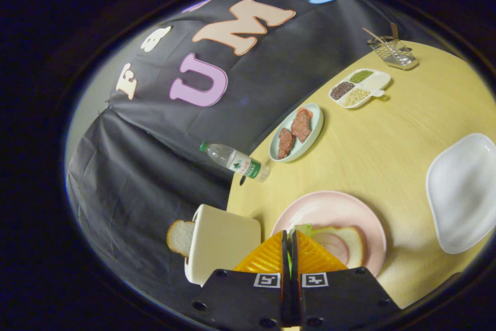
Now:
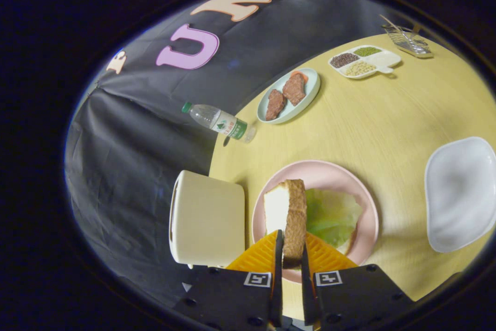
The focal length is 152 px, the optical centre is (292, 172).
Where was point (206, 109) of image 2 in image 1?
[222, 149]
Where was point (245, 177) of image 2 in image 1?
[261, 213]
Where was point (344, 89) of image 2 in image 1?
[345, 120]
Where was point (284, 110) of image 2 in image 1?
[294, 148]
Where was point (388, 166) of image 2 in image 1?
[391, 186]
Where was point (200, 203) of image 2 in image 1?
[217, 234]
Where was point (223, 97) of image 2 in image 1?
[237, 136]
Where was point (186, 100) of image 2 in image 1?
[202, 139]
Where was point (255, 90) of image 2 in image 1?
[266, 130]
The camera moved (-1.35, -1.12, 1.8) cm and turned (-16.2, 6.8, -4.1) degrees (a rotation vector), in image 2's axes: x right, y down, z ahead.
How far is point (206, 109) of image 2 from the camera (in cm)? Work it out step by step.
Same point in image 1: (222, 149)
Lens distortion: too large to triangulate
Depth by eye ~ 31.3 cm
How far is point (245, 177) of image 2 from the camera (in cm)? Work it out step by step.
Same point in image 1: (261, 213)
Lens distortion: too large to triangulate
Depth by eye ~ 38.7 cm
